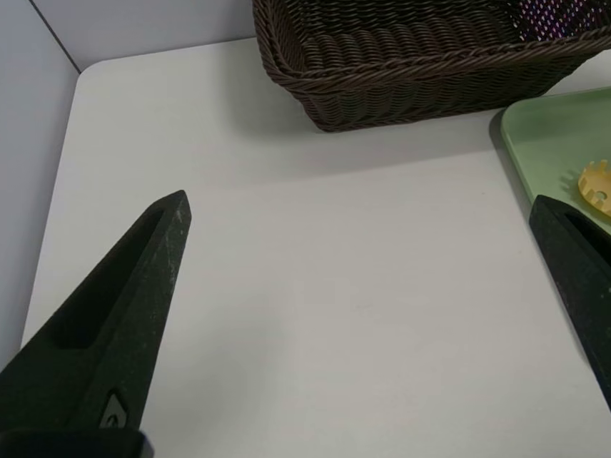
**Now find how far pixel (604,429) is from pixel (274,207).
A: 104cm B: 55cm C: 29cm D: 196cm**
C

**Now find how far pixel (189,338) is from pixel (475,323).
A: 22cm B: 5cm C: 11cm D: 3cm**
A

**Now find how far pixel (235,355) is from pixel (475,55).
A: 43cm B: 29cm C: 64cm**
B

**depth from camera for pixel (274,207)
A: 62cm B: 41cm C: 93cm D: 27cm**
B

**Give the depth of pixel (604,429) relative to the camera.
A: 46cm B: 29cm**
B

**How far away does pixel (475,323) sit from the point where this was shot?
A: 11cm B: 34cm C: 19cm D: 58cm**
B

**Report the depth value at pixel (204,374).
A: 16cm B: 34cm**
B

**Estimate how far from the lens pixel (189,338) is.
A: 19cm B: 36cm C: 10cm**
B

